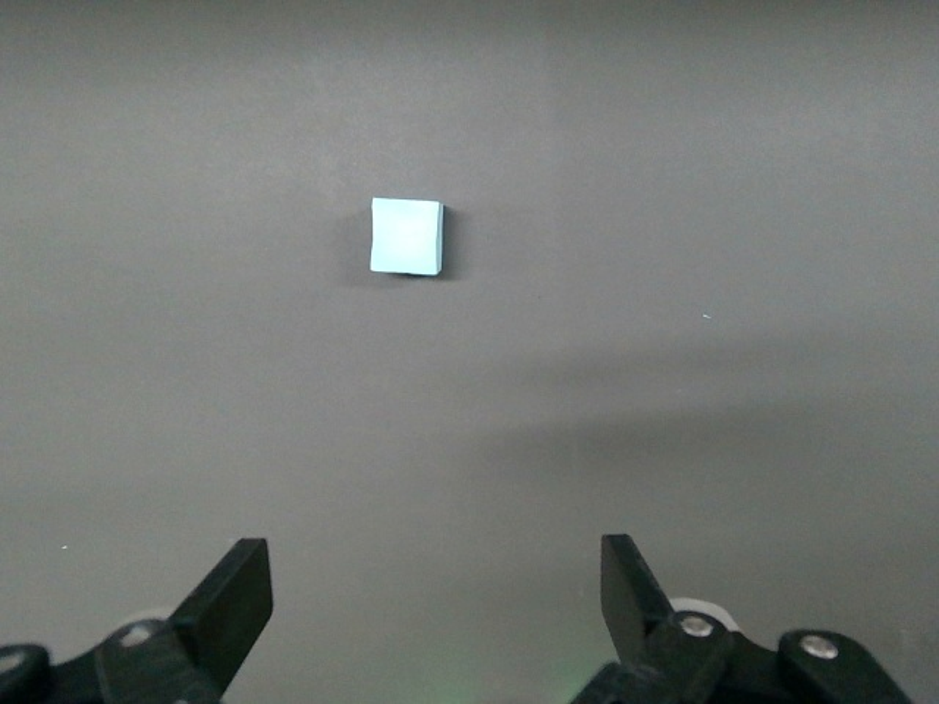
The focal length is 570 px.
**Question:** What planar nudge makes the fingers point straight at the blue block?
A. 4.9 centimetres to the left, then 14.6 centimetres down
B. 4.9 centimetres to the right, then 14.6 centimetres up
C. 4.9 centimetres to the right, then 14.6 centimetres down
D. 4.9 centimetres to the left, then 14.6 centimetres up
**Answer:** D.

**Question:** What distance along the pointing axis separates the jaws from the blue block?
A. 16.4 centimetres
B. 33.7 centimetres
C. 7.9 centimetres
D. 69.5 centimetres
**Answer:** B.

